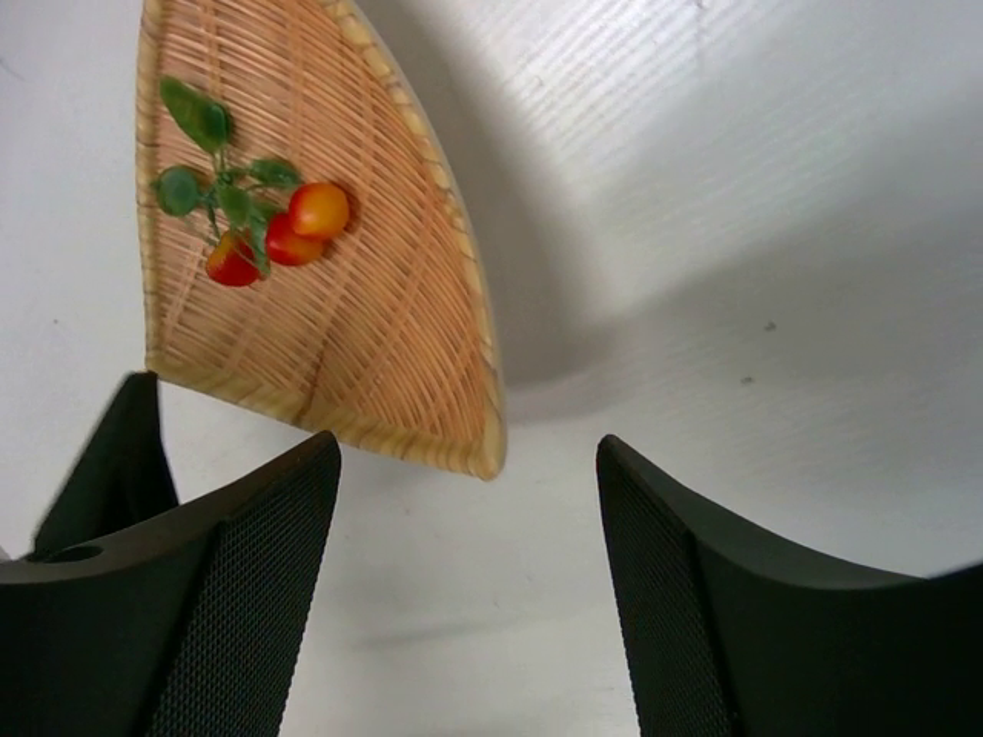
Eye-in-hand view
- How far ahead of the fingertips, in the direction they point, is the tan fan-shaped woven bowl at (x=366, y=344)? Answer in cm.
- approximately 10.6 centimeters
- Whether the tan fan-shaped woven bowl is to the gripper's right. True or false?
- false
